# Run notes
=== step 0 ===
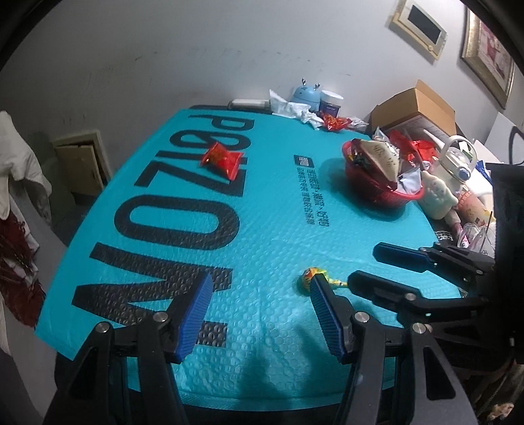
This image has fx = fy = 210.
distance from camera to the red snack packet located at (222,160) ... 31 centimeters
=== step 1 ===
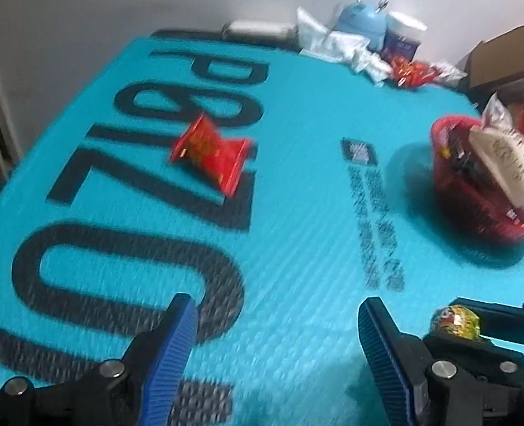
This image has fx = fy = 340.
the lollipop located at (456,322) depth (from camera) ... 14 centimeters
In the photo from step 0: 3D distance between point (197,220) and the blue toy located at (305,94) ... 50 centimeters
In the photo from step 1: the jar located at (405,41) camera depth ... 50 centimeters
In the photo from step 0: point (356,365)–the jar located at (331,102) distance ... 66 centimeters
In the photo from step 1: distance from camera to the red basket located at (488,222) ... 26 centimeters
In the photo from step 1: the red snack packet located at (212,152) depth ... 28 centimeters
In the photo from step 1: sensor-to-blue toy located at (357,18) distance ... 48 centimeters
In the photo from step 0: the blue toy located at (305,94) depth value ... 53 centimeters
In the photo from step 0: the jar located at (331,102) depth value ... 55 centimeters
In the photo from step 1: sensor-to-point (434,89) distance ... 52 centimeters
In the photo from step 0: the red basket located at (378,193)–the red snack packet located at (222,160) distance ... 25 centimeters
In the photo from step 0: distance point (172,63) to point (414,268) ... 76 centimeters
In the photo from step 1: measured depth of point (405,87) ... 49 centimeters
